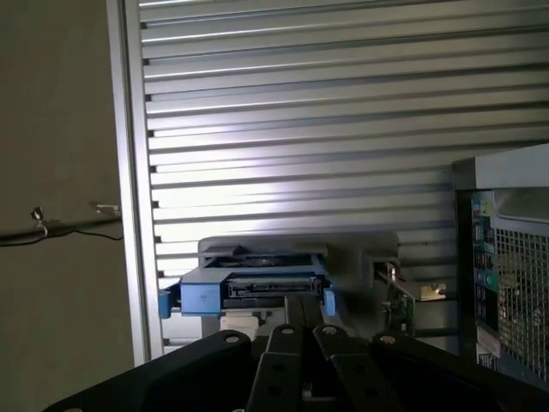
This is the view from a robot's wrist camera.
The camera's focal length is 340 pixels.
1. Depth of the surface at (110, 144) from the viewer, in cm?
124.8cm.
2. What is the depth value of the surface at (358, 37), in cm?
35.6cm.
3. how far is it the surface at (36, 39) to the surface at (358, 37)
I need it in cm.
142.2cm.
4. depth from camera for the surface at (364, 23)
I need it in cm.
35.5cm.
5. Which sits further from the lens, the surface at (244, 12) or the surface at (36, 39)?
The surface at (36, 39).
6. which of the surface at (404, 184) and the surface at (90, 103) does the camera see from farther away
The surface at (90, 103).
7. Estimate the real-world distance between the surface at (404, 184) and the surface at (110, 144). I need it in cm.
118.1cm.
